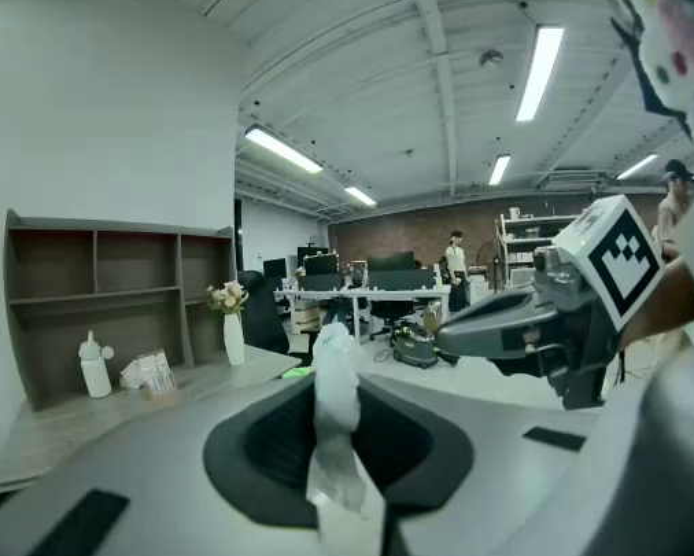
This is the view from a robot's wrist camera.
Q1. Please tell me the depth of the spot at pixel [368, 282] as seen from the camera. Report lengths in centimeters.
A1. 293.7 centimeters.

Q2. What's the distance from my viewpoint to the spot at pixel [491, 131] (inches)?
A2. 89.7 inches.

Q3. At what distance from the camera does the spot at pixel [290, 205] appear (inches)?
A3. 179.5 inches.

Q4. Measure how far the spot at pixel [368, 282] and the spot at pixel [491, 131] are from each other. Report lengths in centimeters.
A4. 288.5 centimeters.

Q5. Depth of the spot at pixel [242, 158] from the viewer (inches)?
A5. 99.9 inches.

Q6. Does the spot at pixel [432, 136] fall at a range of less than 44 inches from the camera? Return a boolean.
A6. False

